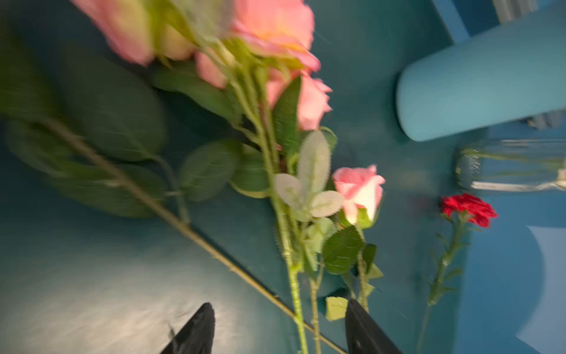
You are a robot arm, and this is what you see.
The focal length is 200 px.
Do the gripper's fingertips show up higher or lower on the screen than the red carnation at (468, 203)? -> Lower.
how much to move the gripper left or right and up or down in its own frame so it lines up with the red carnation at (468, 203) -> 0.296 metres right and 0.067 metres down.
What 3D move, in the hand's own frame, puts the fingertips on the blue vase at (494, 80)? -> 0.198 metres right, 0.091 metres up and 0.144 metres forward.
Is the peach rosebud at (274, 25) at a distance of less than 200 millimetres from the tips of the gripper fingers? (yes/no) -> Yes.
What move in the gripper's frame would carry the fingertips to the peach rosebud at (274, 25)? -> 0.003 metres left, 0.114 metres up and 0.068 metres forward.
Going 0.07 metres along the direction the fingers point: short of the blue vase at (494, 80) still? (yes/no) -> Yes.
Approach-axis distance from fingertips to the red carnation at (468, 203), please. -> 0.205 metres.
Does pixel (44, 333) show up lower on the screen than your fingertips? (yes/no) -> Yes.
